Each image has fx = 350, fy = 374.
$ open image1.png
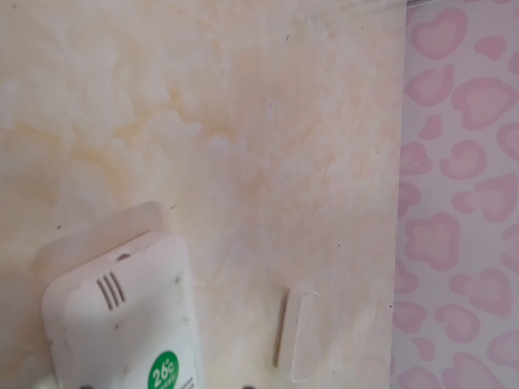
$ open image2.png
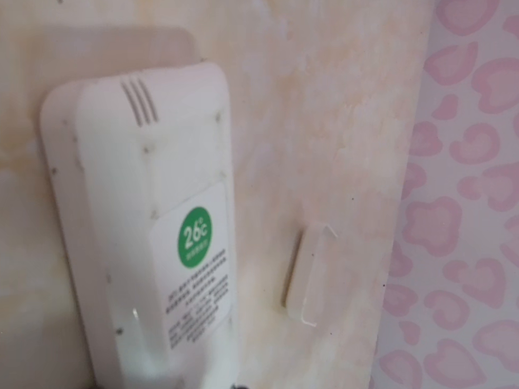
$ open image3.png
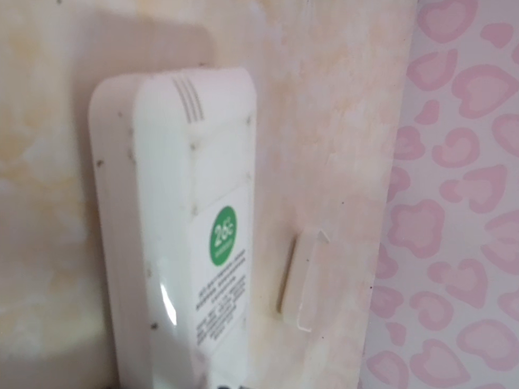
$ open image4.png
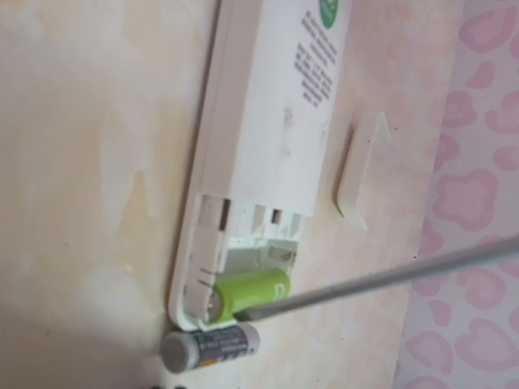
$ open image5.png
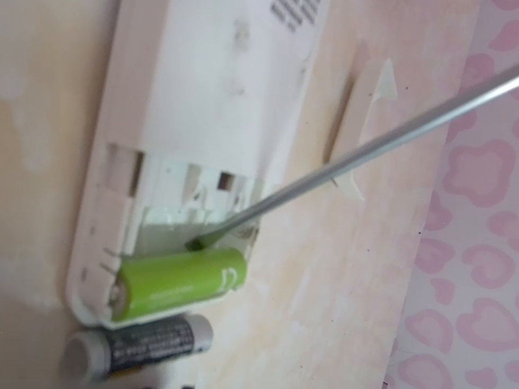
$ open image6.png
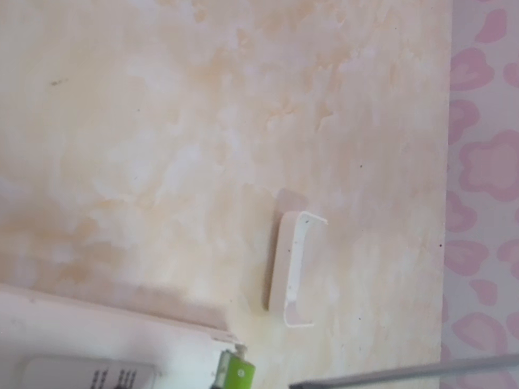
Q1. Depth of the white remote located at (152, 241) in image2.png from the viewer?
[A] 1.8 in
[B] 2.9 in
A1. B

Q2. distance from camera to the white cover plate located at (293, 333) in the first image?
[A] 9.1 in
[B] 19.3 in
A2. A

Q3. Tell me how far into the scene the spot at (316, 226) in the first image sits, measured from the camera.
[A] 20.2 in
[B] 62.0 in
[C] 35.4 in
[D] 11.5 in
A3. D

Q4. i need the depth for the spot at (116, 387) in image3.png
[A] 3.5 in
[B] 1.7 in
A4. A

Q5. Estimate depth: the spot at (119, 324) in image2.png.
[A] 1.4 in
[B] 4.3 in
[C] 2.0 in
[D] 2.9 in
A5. D

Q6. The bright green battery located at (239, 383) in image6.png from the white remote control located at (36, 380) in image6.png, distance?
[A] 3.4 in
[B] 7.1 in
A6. A

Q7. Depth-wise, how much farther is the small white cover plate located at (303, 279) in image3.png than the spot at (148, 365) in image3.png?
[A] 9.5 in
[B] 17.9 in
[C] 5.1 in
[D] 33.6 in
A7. C

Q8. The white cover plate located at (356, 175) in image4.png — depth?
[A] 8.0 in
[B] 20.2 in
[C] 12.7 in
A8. A

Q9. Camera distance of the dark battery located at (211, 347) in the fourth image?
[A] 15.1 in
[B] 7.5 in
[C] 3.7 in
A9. C

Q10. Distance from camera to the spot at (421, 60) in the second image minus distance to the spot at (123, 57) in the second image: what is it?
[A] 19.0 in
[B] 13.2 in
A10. A

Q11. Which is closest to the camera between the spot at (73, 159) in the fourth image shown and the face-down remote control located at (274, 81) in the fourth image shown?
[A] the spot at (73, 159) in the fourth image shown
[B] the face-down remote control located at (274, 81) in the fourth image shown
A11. A

